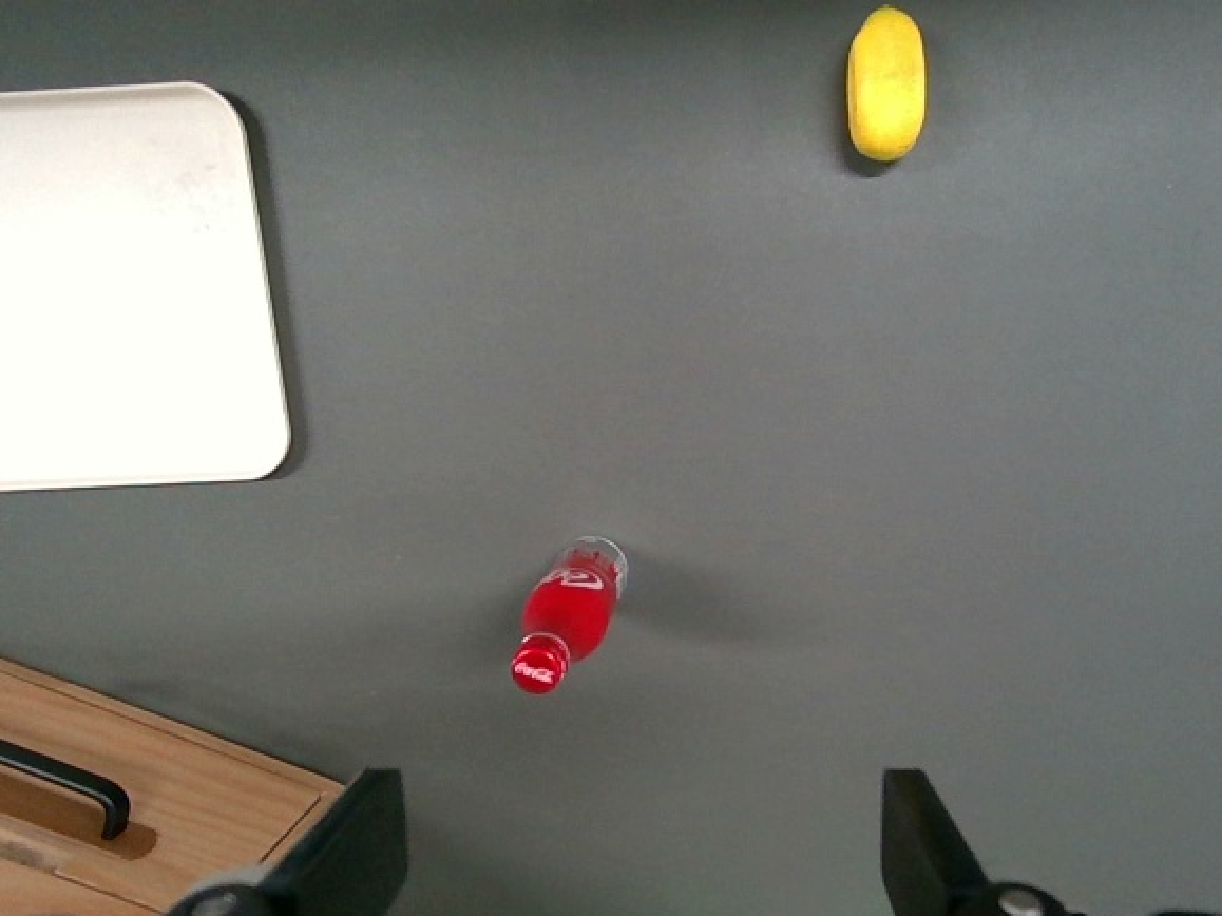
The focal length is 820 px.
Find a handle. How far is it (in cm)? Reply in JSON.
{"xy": [15, 758], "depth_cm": 52.8}
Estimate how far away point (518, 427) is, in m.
0.596
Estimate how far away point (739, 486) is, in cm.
60.1
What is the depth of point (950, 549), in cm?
60.6
